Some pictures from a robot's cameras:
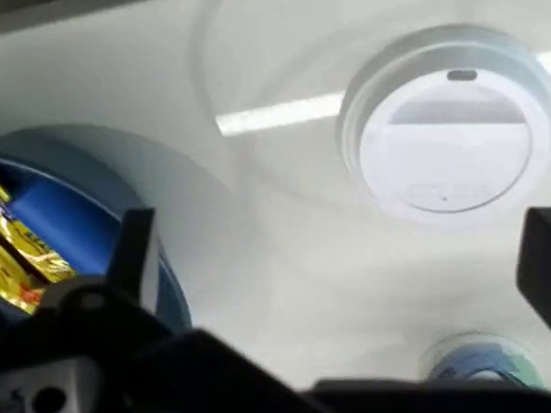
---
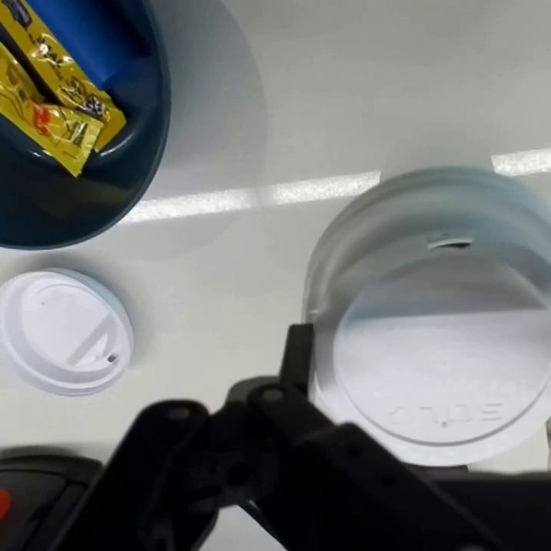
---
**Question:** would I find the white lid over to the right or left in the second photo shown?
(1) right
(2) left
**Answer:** 2

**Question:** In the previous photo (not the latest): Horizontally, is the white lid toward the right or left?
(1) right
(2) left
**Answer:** 1

